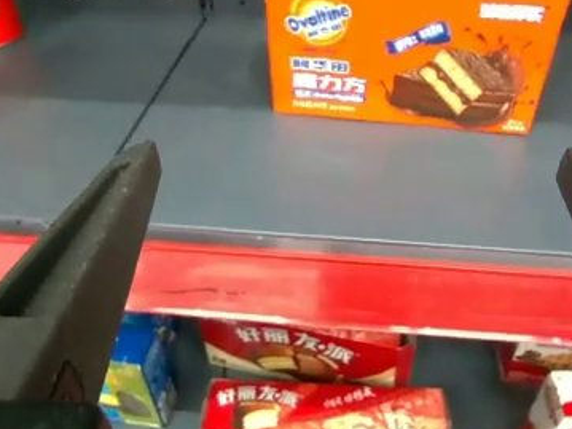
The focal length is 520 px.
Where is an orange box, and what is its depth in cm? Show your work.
Location: (415, 40)
Edges: (268, 35), (552, 50)
Size in the image = sqrt((552 - 268)^2 + (50 - 35)^2) = 284 px
True size ≈ 17.6 cm
Depth = focal length * true size / size in the image = 520 * 17.6 / 284 = 32.2 cm
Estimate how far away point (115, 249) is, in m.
0.094
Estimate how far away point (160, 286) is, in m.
0.288
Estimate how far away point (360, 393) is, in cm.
50.4
